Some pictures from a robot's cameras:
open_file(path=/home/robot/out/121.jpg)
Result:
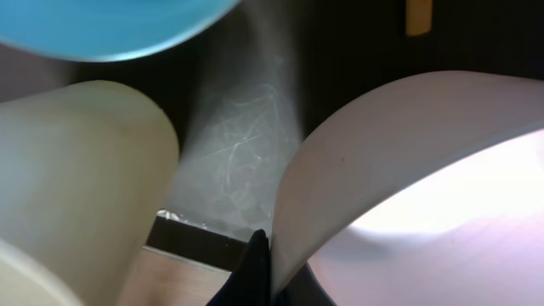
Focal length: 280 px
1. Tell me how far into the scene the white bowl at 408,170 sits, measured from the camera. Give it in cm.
5.7 cm
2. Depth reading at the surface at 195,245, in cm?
16.8 cm
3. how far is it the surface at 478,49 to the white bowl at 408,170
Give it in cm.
8.0 cm
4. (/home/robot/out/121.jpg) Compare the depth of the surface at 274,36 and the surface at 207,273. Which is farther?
the surface at 207,273
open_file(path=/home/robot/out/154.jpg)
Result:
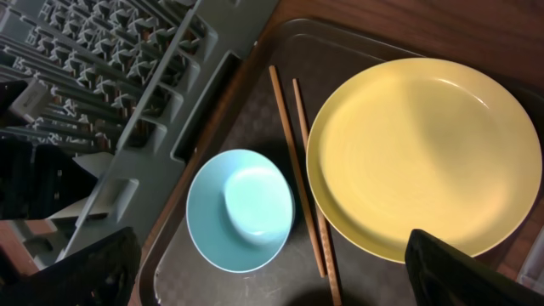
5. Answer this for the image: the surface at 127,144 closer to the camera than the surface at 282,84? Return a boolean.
true
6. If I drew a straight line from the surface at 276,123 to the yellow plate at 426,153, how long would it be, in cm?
16.0 cm
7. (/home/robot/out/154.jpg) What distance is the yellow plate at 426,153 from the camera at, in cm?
26.1 cm
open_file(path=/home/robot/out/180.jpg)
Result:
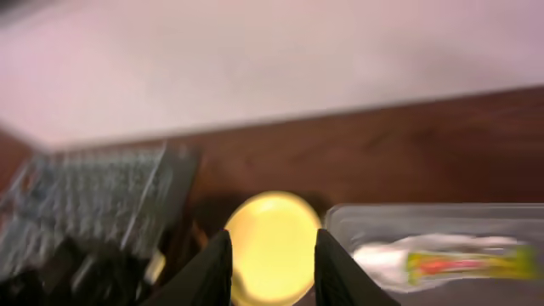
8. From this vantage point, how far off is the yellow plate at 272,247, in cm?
47.2 cm
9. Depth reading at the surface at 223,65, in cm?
51.8 cm
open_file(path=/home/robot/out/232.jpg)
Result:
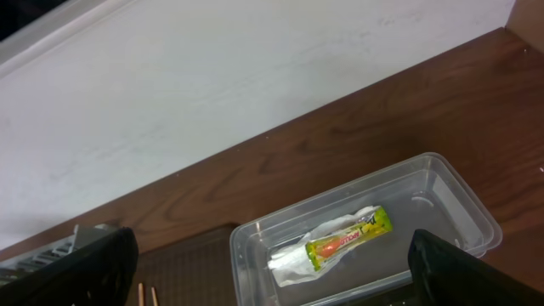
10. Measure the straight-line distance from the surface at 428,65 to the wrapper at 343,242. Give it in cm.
41.4 cm
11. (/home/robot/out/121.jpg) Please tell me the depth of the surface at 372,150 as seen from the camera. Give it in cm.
6.9 cm
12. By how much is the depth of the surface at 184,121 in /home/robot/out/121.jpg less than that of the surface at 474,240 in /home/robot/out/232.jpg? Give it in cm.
21.9 cm
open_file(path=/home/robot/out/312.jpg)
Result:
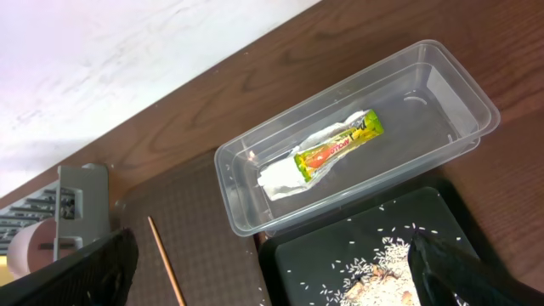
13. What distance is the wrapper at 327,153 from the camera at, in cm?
40.9 cm
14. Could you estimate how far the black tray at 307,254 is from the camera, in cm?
40.6 cm
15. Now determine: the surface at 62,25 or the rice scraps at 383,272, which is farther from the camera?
the surface at 62,25
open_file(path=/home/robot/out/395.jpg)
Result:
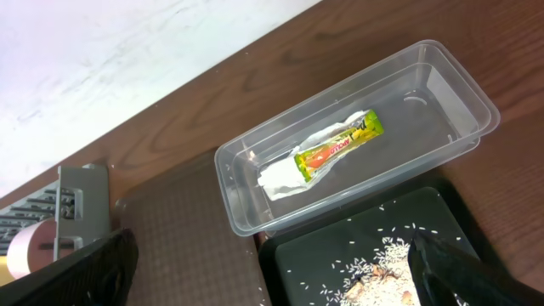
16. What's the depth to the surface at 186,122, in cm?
57.9 cm
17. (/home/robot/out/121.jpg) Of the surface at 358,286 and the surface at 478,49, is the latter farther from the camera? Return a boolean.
false
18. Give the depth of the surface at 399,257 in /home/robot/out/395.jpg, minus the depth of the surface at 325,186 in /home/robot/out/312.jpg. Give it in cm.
-6.0 cm
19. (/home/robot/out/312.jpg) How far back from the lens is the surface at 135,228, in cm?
55.0 cm
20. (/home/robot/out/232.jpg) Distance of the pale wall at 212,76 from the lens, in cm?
49.9 cm
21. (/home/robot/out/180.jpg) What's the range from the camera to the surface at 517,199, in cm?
38.0 cm
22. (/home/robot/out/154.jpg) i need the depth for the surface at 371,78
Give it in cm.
28.1 cm
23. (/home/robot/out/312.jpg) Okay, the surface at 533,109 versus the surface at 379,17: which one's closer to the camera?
the surface at 533,109
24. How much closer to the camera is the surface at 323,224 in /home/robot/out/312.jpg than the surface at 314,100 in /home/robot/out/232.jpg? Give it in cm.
19.2 cm
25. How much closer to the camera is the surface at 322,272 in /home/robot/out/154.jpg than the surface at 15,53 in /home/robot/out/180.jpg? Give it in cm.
29.8 cm
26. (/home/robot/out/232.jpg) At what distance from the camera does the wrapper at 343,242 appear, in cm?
42.4 cm
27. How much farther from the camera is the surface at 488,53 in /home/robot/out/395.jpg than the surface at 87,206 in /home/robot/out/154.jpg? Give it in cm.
11.0 cm
